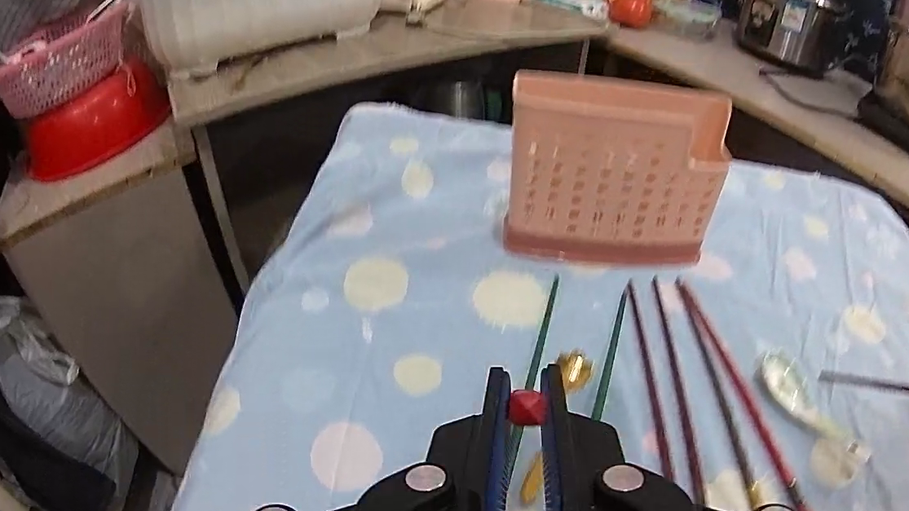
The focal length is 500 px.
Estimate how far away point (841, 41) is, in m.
1.074
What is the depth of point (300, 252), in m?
0.409
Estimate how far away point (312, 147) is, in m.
1.002
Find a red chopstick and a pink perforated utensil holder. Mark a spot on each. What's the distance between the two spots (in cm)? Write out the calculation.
Red chopstick: pixel (688, 297), depth ≈ 41.7 cm
Pink perforated utensil holder: pixel (615, 168), depth ≈ 38.7 cm
Gap in the image plane ≈ 12.6 cm
Depth gap = 41.7 - 38.7 = 3.0 cm
Straight-line distance = sqrt(gap in the image plane^2 + depth gap^2) = sqrt(12.6^2 + 3.0^2) = 13.0 cm
